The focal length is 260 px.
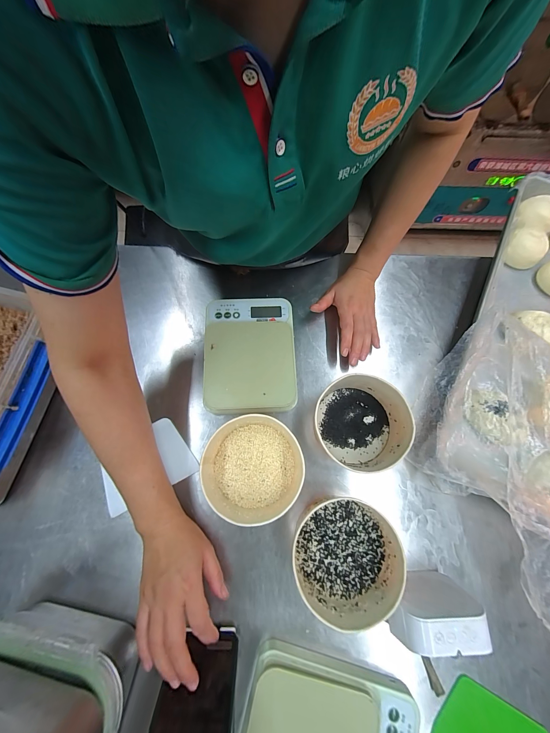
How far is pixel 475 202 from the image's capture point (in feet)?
4.573

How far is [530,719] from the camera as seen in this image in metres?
0.317

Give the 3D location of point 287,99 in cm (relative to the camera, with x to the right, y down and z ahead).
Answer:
(0.9, -18.1, 17.9)

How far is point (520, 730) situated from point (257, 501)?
40.7 cm

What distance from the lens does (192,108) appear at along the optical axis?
0.170 meters

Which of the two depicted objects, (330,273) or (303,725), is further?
(330,273)

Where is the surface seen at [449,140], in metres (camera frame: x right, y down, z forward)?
(0.220, -0.285, 0.333)

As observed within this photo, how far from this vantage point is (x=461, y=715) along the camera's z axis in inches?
12.64

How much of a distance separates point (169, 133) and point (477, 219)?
1823 mm

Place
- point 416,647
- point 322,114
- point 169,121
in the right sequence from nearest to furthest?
point 169,121, point 322,114, point 416,647

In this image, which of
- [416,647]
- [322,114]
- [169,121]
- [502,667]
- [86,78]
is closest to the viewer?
[86,78]

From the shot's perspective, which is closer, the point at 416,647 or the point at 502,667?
the point at 416,647

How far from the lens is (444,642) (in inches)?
10.65

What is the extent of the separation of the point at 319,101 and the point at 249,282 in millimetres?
310

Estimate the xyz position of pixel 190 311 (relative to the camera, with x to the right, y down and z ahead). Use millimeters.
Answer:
(-152, -100, 481)

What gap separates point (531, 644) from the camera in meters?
0.339

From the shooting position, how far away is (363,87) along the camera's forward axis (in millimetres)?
187

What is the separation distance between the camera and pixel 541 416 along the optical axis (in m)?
0.334

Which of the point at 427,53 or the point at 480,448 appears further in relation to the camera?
the point at 480,448

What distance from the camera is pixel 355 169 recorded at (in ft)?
0.795

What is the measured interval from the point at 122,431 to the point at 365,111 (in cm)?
37.4

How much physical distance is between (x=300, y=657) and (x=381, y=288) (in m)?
0.559

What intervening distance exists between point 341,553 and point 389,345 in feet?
1.068
